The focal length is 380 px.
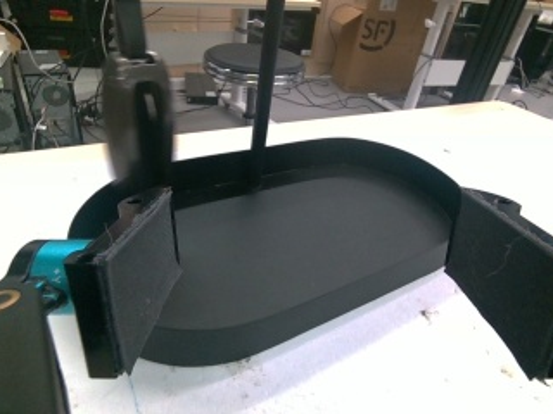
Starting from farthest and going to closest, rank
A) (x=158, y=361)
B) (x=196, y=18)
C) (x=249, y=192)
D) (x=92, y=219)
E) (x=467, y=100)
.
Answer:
(x=196, y=18)
(x=467, y=100)
(x=249, y=192)
(x=92, y=219)
(x=158, y=361)

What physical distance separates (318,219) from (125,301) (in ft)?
0.76

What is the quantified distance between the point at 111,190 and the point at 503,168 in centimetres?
41.6

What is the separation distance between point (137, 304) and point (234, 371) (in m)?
0.12

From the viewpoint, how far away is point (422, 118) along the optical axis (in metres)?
0.53

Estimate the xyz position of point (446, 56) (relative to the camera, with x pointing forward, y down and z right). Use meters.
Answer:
(2.204, -0.898, 1.011)

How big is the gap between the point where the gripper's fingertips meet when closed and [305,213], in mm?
188

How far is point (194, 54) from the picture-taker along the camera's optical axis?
1.78 metres

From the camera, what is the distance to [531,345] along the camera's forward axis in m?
0.07

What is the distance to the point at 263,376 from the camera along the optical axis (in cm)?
18.6

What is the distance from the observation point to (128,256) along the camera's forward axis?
0.08 meters

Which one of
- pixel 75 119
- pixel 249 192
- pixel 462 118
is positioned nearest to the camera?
pixel 249 192

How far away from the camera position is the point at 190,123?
74.80 inches

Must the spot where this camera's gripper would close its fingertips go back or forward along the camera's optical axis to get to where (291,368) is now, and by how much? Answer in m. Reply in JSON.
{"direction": "forward", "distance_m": 0.078}

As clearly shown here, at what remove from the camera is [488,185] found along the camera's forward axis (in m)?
0.39

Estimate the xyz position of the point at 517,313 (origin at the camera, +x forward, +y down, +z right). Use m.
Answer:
(0.078, 0.022, 0.051)

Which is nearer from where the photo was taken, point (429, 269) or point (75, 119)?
point (429, 269)

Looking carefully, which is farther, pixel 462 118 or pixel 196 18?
pixel 196 18

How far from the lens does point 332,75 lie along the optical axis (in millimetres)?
2833

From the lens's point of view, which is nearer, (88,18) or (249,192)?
(249,192)

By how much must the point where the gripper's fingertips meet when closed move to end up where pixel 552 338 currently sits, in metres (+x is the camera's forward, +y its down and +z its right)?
(-0.044, 0.017, 0.041)

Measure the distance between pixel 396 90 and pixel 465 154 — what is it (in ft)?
7.97

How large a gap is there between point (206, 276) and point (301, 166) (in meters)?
0.16

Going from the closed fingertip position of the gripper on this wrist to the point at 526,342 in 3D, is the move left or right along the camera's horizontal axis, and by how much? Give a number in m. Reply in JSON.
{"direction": "right", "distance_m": 0.040}

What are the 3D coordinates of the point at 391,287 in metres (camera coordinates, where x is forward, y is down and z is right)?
(0.239, 0.051, 0.074)

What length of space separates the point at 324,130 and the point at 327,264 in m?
0.25

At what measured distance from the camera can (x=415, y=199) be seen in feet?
1.11
